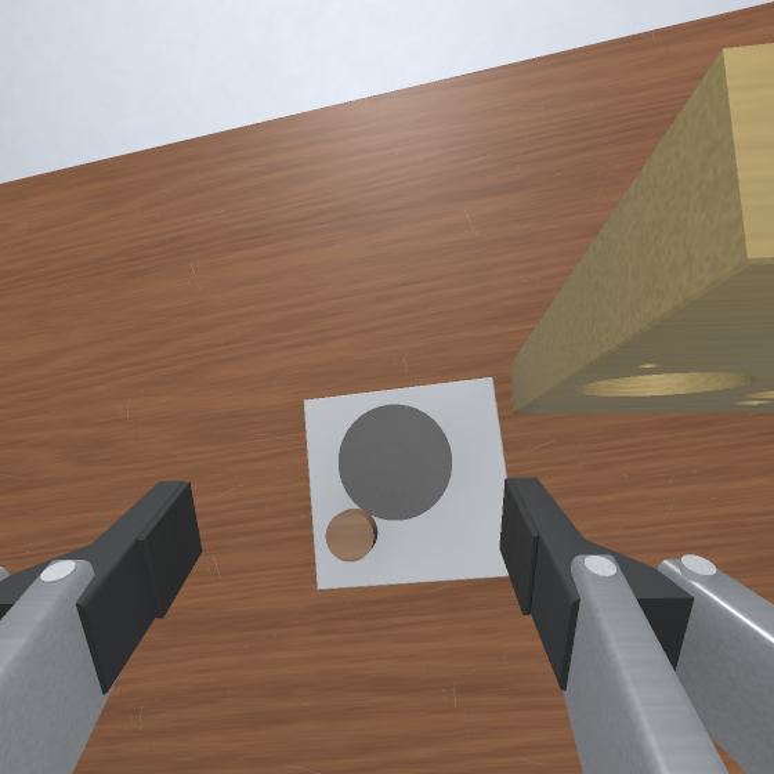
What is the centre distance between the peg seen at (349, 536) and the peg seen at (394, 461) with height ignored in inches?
1.7
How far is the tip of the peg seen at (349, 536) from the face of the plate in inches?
0.4
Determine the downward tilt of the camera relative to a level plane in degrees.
78
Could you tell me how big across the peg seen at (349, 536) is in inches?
0.8
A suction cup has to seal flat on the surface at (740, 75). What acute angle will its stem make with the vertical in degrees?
0
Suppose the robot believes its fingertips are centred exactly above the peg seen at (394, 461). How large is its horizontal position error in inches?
0.5
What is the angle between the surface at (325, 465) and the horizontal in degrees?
0
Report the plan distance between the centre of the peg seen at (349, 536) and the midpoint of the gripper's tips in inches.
1.2
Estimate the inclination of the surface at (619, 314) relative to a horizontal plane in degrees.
90
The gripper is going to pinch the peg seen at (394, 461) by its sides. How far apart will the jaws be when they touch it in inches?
1.4
